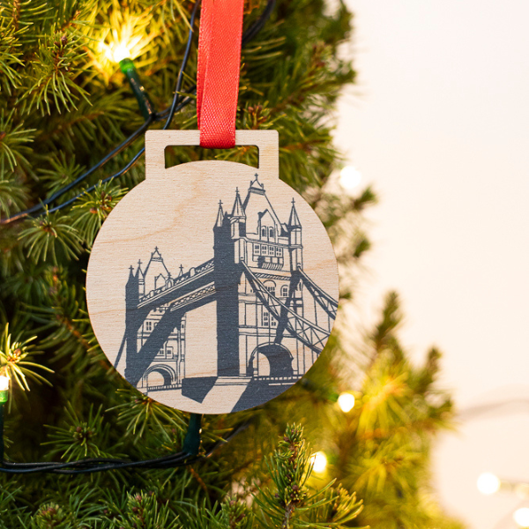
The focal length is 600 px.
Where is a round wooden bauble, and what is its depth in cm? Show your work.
Location: (211, 281)
Edge pixels: (195, 130), (213, 411)
Span in pixels = √((213 − 195)² + (411 − 130)²) = 282 px
True span ≈ 8.9 cm
Distance = focal length × true span / span in pixels = 600 × 8.9 / 282 = 18.9 cm
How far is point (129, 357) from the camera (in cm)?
18.5
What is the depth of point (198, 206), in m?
0.191
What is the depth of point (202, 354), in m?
0.188
